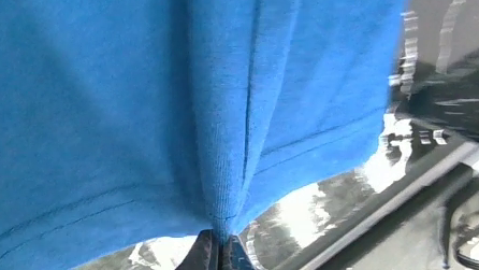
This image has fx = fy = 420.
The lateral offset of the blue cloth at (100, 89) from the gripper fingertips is 36mm to the left.
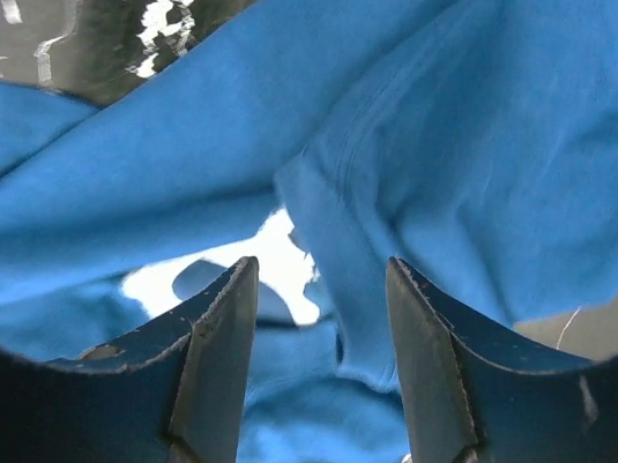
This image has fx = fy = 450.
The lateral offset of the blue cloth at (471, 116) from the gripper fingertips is 55mm to the right.
